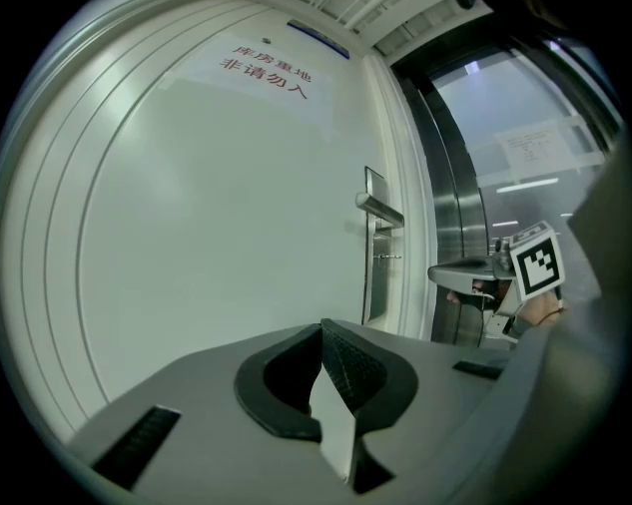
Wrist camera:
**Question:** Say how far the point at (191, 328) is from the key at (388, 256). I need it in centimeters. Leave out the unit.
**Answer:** 35.5

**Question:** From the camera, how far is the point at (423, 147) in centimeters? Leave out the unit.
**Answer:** 51.3

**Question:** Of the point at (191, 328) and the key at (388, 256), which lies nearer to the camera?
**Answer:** point at (191, 328)

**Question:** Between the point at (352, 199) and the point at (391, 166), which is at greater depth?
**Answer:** point at (391, 166)

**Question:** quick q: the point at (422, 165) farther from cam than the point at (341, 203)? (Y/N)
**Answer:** Y

